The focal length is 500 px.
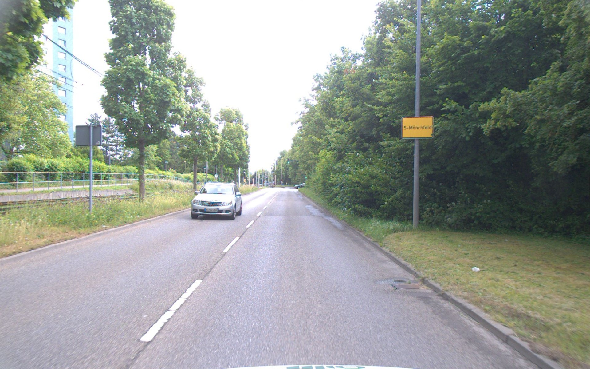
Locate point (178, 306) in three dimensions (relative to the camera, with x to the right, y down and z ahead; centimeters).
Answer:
(-150, 147, 614)

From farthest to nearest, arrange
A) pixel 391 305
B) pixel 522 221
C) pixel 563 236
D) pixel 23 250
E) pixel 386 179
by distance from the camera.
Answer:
pixel 386 179 > pixel 522 221 > pixel 563 236 > pixel 23 250 > pixel 391 305

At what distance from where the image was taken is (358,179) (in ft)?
54.0

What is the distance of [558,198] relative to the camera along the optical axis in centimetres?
1408

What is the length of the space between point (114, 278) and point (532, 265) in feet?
22.7

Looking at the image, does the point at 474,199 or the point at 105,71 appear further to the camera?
the point at 105,71

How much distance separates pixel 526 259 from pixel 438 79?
873cm

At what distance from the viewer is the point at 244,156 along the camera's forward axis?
5994cm

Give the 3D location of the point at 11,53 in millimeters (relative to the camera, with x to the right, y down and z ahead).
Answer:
(-5421, -2285, 9323)

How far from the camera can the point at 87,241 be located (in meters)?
12.1

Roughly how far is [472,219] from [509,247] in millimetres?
4537

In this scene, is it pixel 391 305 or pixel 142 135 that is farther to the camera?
pixel 142 135

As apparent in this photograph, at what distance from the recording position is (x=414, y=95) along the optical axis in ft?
48.9

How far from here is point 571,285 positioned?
674 centimetres

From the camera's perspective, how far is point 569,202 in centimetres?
1324

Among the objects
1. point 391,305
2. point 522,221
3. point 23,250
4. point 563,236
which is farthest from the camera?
point 522,221

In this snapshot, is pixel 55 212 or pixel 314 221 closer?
pixel 55 212

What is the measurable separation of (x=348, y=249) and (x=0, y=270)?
23.0 ft

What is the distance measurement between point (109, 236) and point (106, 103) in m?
9.92

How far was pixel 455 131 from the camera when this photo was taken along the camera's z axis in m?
13.5

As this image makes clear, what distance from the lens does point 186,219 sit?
19651 mm

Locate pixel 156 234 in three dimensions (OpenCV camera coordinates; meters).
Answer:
(-4.04, 1.42, 14.01)

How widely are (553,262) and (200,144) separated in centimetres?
2848
